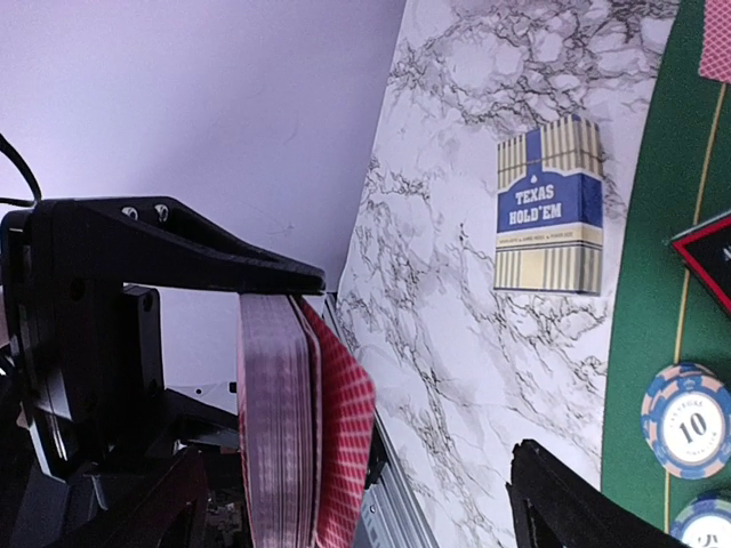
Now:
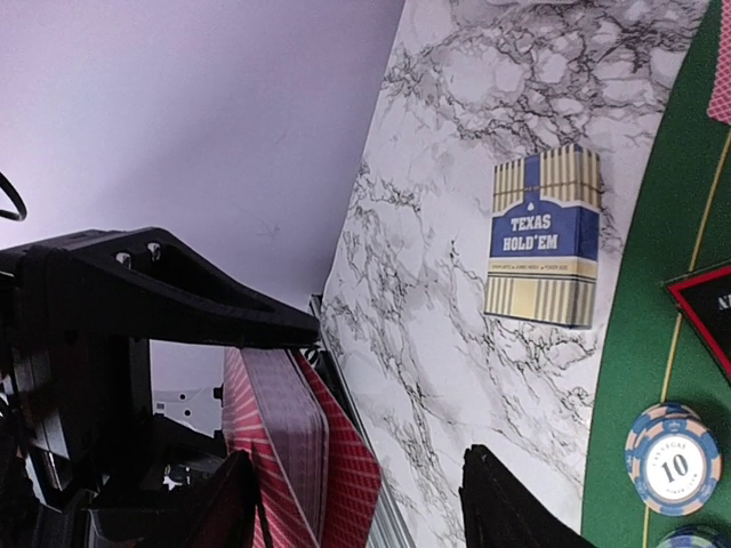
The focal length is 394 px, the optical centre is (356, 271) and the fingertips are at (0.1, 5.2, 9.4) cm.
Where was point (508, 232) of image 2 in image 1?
[514, 206]
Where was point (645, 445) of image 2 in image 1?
[661, 407]
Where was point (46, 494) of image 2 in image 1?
[50, 464]
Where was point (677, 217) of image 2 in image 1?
[678, 177]
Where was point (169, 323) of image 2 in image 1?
[172, 268]
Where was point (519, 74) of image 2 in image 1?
[517, 57]
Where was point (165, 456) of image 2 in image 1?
[174, 427]
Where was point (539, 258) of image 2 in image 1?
[545, 228]
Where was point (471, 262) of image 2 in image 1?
[480, 242]
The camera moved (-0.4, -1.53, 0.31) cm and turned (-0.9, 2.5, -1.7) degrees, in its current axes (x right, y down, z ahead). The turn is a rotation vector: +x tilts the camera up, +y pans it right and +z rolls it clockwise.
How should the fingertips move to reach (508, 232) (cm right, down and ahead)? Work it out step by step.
Match in image 1: (514, 206)
Lens distortion: small
Without the rotation = (514, 206) rotated by (0.9, -2.5, 1.7) degrees = (497, 205)
Shift in y = 205 - 232 = -27 px
Pixels from centre = 205 - 271 = -66 px
Depth = (focal length × move down - pixels from centre × move ahead) / shift = (394 × (-1.53) - (-66) × 0.31) / (-27) = (-602.82 - (-20.46)) / (-27) = -582.36 / (-27) = 21.6 cm
Right of the camera ≈ 8.9 cm
Down from the camera ≈ -2.3 cm
From the fingertips = (right, down, depth) - fingertips = (8.9, -2.3, 21.6) - (0.1, 5.2, 9.4) = (8.8, -7.5, 12.2) cm
Between the fingers? no
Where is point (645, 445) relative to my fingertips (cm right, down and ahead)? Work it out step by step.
Match in image 1: (661, 407)
Lens distortion: too large to triangulate
Depth by eye ≈ 11.6 cm
Right of the camera ≈ 11.5 cm
Down from the camera ≈ 6.9 cm
From the fingertips = (right, down, depth) - fingertips = (11.5, 6.9, 11.6) - (0.1, 5.2, 9.4) = (11.4, 1.7, 2.2) cm
Between the fingers? no
